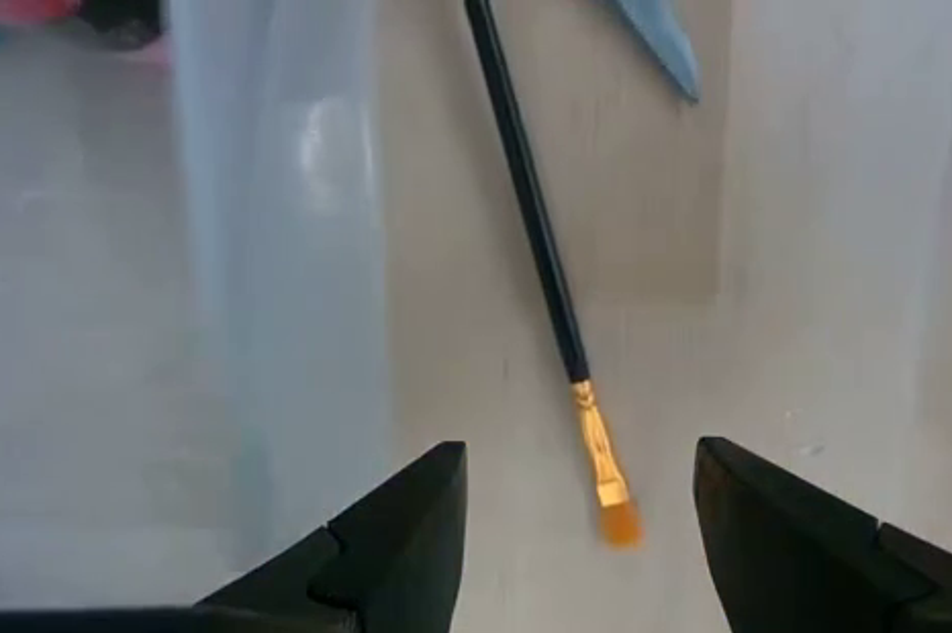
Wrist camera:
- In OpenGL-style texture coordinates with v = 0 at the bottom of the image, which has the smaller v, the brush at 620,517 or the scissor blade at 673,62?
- The brush.
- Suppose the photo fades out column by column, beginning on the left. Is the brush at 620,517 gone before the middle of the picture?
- No.
